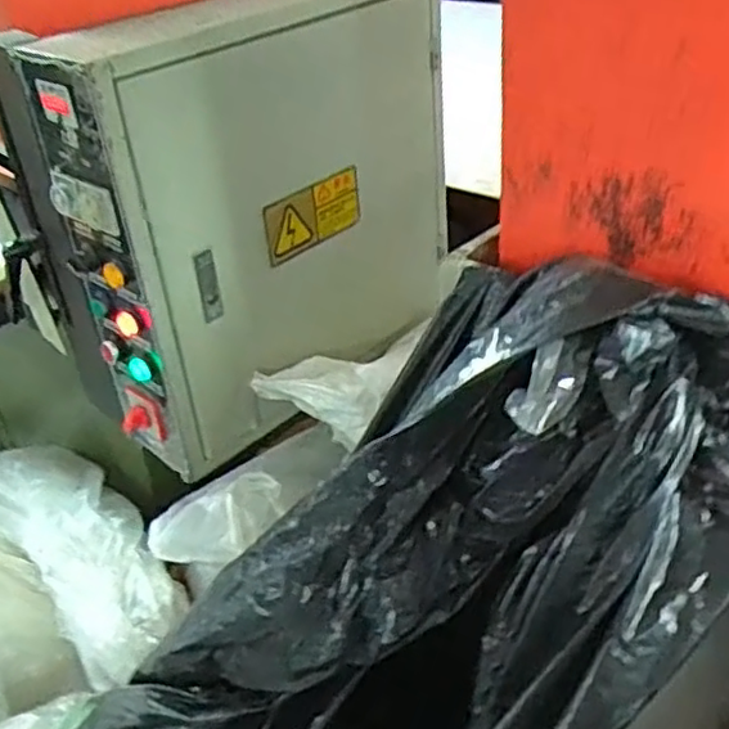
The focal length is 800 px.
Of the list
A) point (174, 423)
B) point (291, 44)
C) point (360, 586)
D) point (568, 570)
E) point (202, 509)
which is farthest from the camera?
point (202, 509)

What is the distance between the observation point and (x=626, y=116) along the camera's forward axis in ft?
1.56

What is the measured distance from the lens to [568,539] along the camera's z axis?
0.49 m

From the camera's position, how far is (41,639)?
47.17 inches

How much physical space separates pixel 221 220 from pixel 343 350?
29.4 centimetres

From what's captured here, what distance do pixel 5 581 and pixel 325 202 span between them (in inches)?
29.51

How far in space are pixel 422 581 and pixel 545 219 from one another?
260 mm

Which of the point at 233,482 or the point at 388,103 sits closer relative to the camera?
the point at 388,103

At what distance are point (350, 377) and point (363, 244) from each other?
0.21 m

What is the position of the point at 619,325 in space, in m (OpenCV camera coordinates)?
(0.146, -0.022, 0.461)

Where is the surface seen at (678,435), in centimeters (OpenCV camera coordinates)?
(18.3, 4.1, 47.0)

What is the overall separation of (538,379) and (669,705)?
221 millimetres

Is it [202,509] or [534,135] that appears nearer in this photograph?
[534,135]

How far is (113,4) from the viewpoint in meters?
1.03

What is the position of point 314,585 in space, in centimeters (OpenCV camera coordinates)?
(-3.4, 15.1, 55.0)

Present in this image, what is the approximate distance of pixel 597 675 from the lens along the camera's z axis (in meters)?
0.46

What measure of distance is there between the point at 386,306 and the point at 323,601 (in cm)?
62.6

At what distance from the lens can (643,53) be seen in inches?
17.65

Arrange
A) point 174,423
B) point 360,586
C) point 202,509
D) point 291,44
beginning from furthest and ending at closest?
point 202,509, point 174,423, point 291,44, point 360,586

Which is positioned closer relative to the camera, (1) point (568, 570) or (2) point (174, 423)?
(1) point (568, 570)

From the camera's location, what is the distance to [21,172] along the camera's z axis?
920 mm

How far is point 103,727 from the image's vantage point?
26.75 inches

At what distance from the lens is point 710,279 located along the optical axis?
1.608ft
